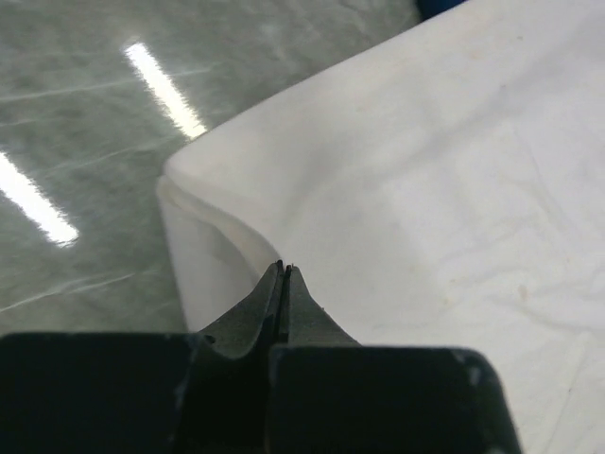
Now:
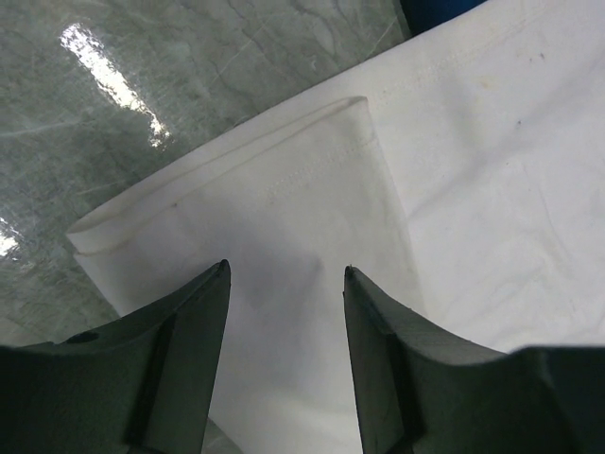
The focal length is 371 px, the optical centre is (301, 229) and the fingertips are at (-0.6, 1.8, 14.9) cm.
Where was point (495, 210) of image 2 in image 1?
[490, 161]
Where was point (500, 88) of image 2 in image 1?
[487, 60]
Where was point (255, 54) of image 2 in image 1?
[315, 34]
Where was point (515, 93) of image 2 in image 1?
[499, 64]
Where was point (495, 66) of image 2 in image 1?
[482, 44]
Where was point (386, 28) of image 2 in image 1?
[404, 19]
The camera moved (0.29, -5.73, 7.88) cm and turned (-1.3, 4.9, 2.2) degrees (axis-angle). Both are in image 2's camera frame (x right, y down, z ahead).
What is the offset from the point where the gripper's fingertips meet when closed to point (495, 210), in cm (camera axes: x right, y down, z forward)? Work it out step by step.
Match in image 1: (490, 161)
Lens distortion: small
Corrected for the turn = (490, 161) rotated by (1.3, -4.9, -2.2) degrees = (450, 149)
Shift in y = 149 - 210 = -61 px
Pixels from centre = 149 - 229 = -80 px
Depth = (focal length * move down - pixels from centre * move ahead) / shift = (371 * (-5.73) - (-80) * 7.88) / (-61) = (-2125.83 - (-630.4)) / (-61) = -1495.43 / (-61) = 24.5 cm
Right of the camera = (x - centre x) * depth / focal length = (495 - 301) * 24.5 / 371 = 12.8 cm
Down from the camera = (y - centre y) * depth / focal length = (210 - 229) * 24.5 / 371 = -1.3 cm
From the fingertips = (right, down, depth) - fingertips = (12.8, -1.3, 24.5) - (-0.6, 1.8, 14.9) = (13.4, -3.1, 9.6) cm
Between the fingers? no
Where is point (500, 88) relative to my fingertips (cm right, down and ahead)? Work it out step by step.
Match in image 1: (487, 60)
Lens distortion: small
Corrected for the turn = (487, 60) rotated by (1.3, -4.9, -2.2) degrees = (444, 50)
Shift in x = 444 - 500 = -56 px
Pixels from centre = 444 - 301 = 143 px
Depth = (focal length * move right - pixels from centre * move ahead) / shift = (371 * 0.29 - 143 * 7.88) / (-56) = (107.59 - 1126.84) / (-56) = -1019.25 / (-56) = 18.2 cm
Right of the camera ≈ 9.9 cm
Down from the camera ≈ -7.0 cm
From the fingertips = (right, down, depth) - fingertips = (9.9, -7.0, 18.2) - (-0.6, 1.8, 14.9) = (10.5, -8.8, 3.3) cm
Between the fingers? no
